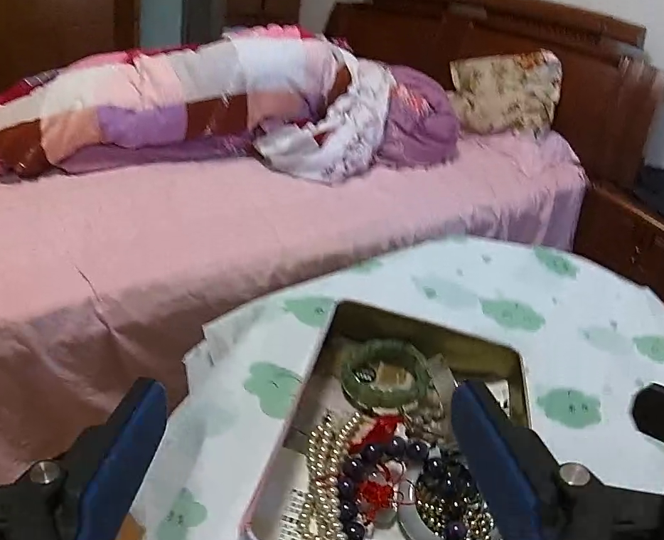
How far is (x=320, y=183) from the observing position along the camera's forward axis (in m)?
0.976

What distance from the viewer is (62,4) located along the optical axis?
1.988 meters

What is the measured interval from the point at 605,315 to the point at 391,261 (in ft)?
0.813

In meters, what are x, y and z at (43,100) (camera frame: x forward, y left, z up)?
(0.853, 0.710, 0.423)

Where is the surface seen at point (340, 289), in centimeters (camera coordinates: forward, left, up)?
(40.1, -0.8, -1.8)

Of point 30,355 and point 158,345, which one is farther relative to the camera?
point 158,345

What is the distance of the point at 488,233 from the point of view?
103.5 centimetres

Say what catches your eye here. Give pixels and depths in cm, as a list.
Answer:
- jewelry [396, 481]: 22.4 cm

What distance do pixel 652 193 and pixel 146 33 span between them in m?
3.668

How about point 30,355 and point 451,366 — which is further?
point 30,355

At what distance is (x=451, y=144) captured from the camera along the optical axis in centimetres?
119.8

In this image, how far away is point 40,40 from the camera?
6.653ft

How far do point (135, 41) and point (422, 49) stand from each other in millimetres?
1762

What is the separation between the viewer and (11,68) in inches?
78.80

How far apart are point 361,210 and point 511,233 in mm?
469

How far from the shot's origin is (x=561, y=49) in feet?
4.444

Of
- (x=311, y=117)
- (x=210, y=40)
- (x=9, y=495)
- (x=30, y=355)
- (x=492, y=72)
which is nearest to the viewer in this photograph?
(x=9, y=495)

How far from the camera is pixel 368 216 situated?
878 millimetres
